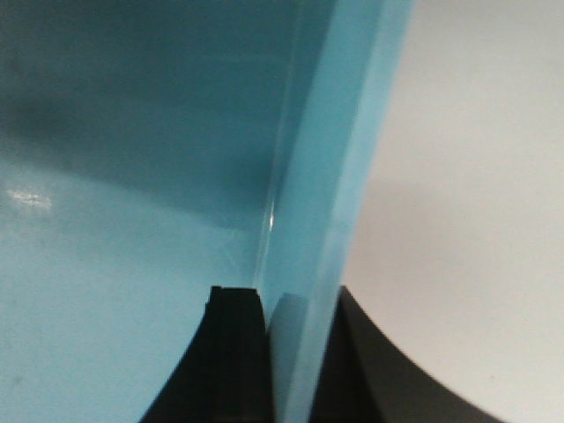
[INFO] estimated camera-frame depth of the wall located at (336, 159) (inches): 4
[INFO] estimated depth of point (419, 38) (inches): 7
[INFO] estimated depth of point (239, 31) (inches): 6
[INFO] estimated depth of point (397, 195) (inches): 7
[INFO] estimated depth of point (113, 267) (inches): 7
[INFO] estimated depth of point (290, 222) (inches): 5
